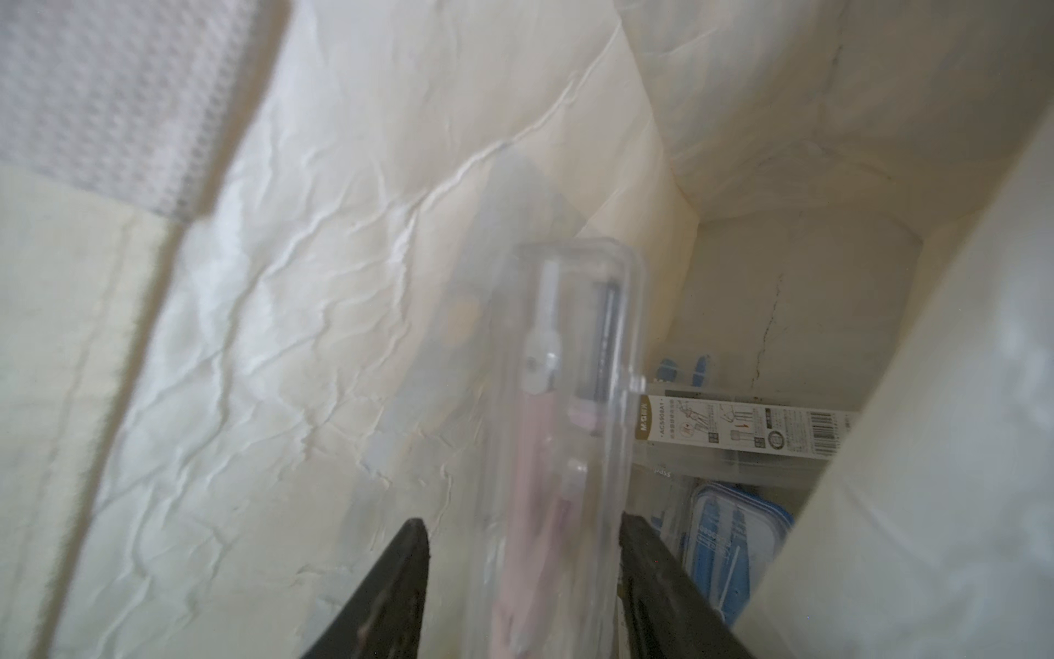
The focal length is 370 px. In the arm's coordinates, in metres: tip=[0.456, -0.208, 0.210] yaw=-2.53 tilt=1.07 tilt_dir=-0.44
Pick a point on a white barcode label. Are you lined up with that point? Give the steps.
White barcode label: pixel (741, 428)
Spot straight below the gripper: (716, 512)
Gap right in the picture ≈ 0.020 m
Gap up in the picture ≈ 0.041 m
Picture right, in the arm's axes = (cos(yaw), sin(yaw)) = (cos(-2.53), sin(-2.53)) = (-0.819, -0.574)
Picture up, in the arm's axes = (-sin(yaw), cos(yaw)) = (0.574, -0.819)
Move = gap right · picture right + gap up · picture up = 0.020 · (-0.819, -0.574) + 0.041 · (0.574, -0.819) = (0.007, -0.045) m
Target = tip + move = (0.456, -0.208) + (0.007, -0.045) = (0.463, -0.253) m
Length of the move = √(0.007² + (-0.045)²) = 0.046 m
Lined up (within 0.02 m)? 0.046 ≥ 0.02, so no
